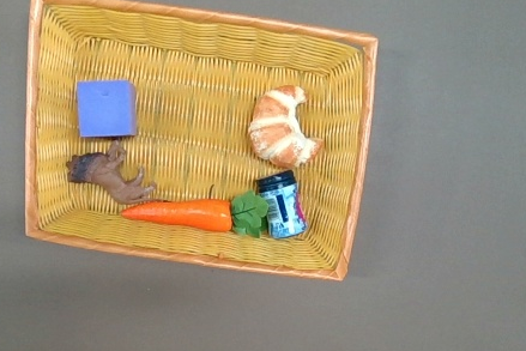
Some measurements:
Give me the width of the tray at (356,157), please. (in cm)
39.1 cm
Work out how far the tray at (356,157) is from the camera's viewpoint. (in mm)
541 mm
